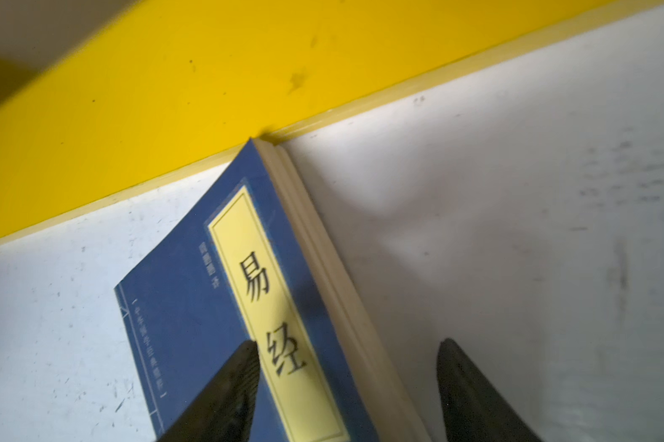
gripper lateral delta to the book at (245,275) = Left by 4.1 cm.
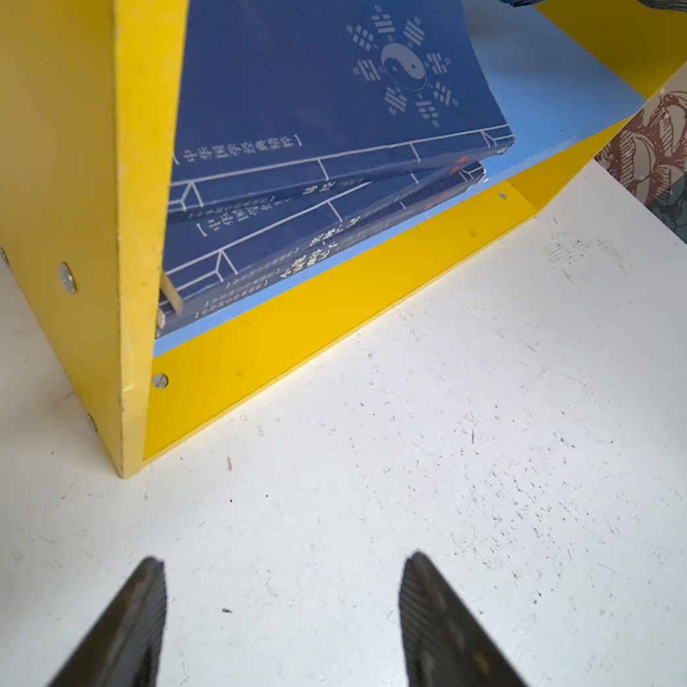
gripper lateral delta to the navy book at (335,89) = Right by 2.3 cm.
